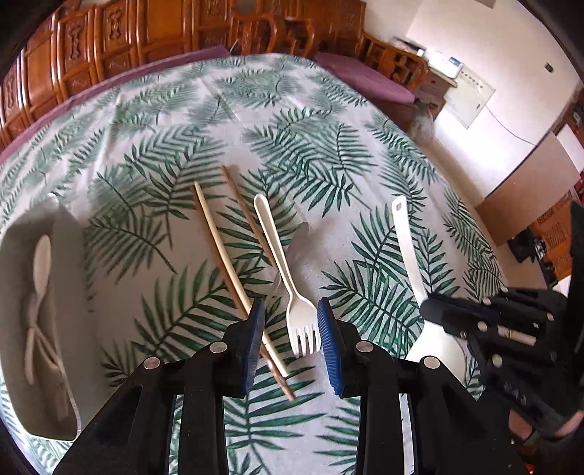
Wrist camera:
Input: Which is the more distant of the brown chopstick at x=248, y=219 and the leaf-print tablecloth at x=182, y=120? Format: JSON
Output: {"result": "leaf-print tablecloth"}
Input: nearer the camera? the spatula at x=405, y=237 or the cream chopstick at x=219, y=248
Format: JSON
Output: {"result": "spatula"}
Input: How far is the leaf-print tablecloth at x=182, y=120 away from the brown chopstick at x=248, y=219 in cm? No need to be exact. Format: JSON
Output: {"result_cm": 20}
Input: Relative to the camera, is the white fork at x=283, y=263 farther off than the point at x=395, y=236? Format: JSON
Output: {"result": false}
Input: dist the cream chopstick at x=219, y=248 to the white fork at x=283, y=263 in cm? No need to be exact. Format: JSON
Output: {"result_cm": 5}
